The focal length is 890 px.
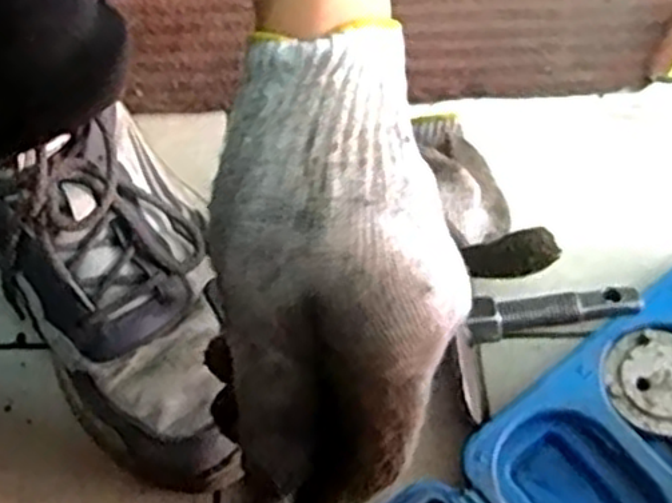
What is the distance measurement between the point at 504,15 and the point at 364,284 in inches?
13.44

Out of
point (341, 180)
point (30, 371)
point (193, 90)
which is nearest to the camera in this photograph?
point (341, 180)

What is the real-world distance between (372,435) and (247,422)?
39 millimetres

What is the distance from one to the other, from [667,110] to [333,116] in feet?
1.07

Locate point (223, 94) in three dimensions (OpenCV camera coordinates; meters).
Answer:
(-0.066, -0.092, 0.511)

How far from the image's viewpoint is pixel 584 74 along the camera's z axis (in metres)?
0.52

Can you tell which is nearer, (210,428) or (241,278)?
(241,278)

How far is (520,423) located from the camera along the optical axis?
0.42m

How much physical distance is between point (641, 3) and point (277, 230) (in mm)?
386

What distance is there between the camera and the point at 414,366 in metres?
0.25

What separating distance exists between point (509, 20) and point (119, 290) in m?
0.29

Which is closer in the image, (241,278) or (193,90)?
(241,278)

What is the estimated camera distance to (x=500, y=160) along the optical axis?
20.05 inches

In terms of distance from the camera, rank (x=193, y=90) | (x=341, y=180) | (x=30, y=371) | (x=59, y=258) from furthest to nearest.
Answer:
(x=193, y=90) > (x=30, y=371) > (x=59, y=258) > (x=341, y=180)

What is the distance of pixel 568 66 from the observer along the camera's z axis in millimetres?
523

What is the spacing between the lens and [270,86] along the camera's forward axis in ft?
0.85

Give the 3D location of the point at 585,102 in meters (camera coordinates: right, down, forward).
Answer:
(0.144, -0.087, 0.516)

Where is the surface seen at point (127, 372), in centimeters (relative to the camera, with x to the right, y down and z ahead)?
(-9.1, 5.3, 38.8)

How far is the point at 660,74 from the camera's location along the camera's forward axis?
0.52m

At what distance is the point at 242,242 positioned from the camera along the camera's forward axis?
254mm

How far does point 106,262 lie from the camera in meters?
0.39

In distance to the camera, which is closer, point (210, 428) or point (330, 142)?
point (330, 142)

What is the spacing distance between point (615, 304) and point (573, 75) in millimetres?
162
